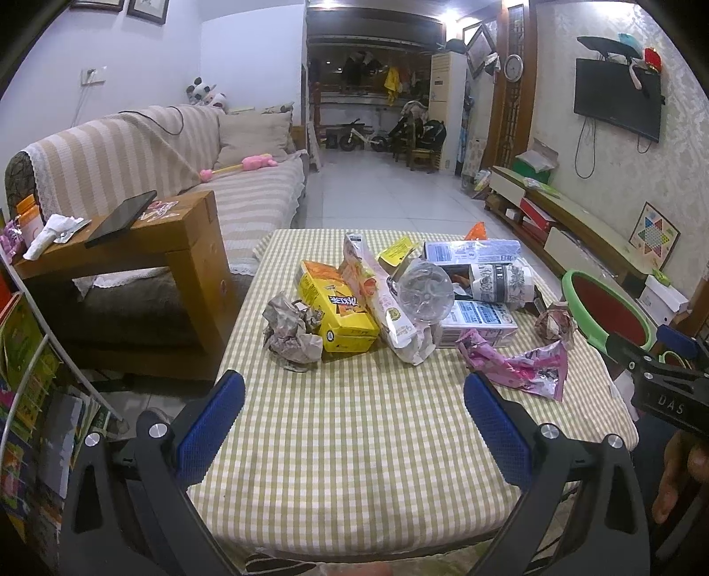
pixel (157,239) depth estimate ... 10 inches
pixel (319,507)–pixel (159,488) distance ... 7 inches
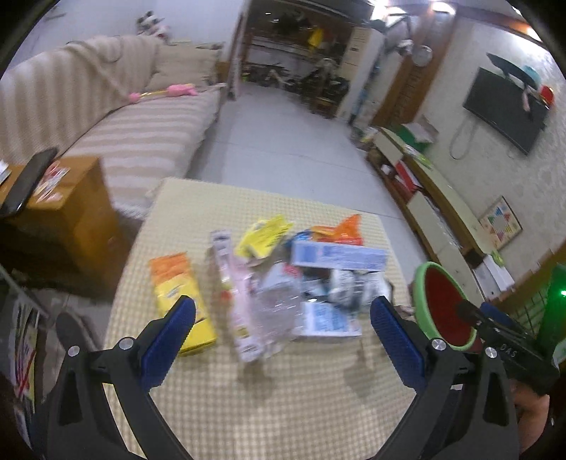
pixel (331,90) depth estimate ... 99 inches
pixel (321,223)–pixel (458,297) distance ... 18 inches
